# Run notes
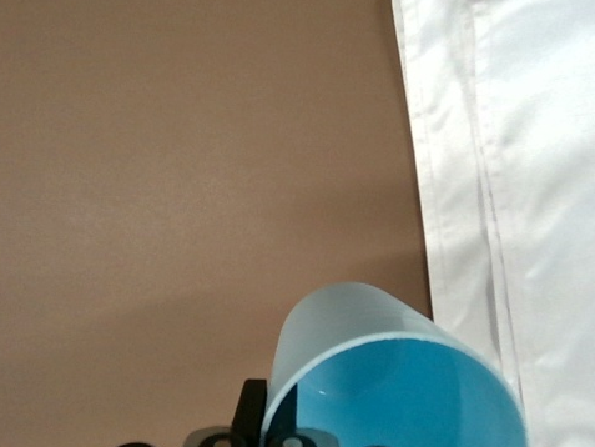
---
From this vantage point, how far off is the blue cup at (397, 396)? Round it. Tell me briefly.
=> Roughly 8 inches from the viewpoint.
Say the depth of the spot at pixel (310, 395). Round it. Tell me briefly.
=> That's 8 inches.
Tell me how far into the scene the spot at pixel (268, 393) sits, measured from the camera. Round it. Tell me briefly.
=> Around 6 inches.
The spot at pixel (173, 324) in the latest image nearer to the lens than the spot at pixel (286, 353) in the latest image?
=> no
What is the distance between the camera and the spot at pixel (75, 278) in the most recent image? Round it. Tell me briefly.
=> It's 13 inches away.
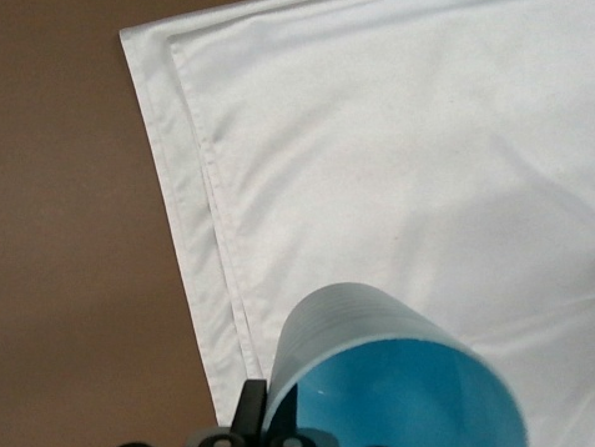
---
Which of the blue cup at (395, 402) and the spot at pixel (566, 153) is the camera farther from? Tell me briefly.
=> I'd go with the spot at pixel (566, 153).
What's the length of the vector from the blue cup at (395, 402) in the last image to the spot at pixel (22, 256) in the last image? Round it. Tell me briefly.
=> Just about 16 inches.
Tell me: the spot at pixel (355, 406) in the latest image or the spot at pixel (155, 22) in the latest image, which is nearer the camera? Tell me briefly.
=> The spot at pixel (355, 406) in the latest image is nearer.
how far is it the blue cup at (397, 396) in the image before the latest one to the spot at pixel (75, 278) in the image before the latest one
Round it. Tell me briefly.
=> 9 inches or so.
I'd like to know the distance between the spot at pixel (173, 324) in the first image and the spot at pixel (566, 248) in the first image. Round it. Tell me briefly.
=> It's about 11 inches.
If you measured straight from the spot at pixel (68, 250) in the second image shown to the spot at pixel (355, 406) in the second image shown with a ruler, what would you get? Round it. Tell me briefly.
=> Around 14 inches.
